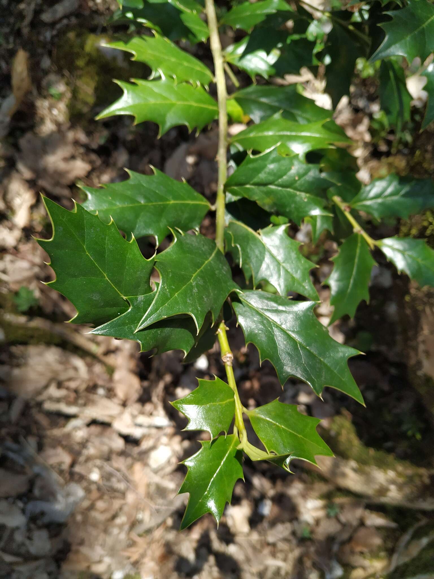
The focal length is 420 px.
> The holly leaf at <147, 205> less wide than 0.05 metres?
yes
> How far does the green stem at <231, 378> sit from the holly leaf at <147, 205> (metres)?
0.089 metres
